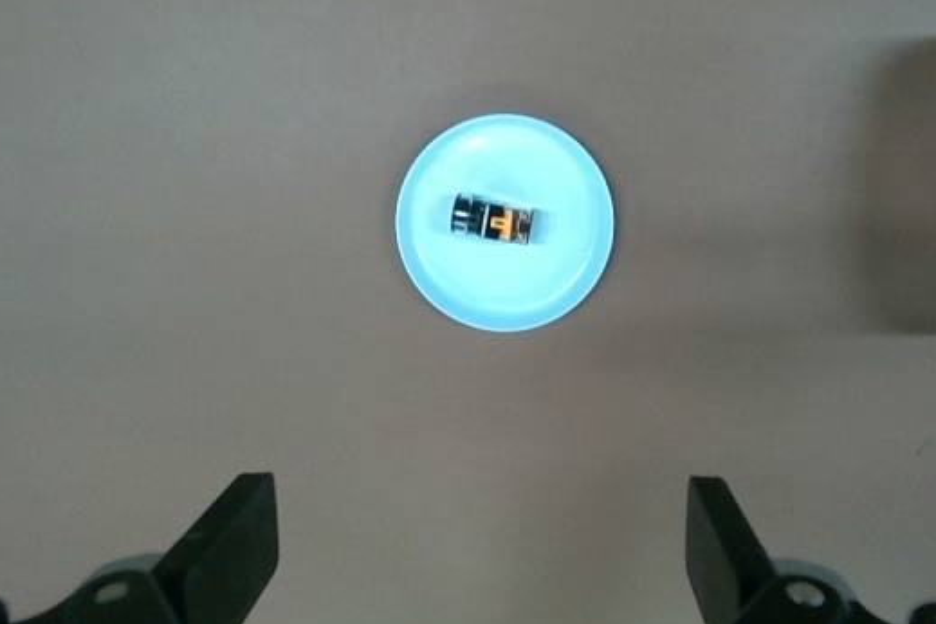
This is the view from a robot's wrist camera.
Question: will need to grip the blue plate @ (516,161), how wide is it
Report lengths in cm. No need to be exact. Just the number.
Answer: 19

Question: Estimate depth: the blue plate @ (516,161). Report lengths in cm. No need to be exact. Just the number.
Answer: 60

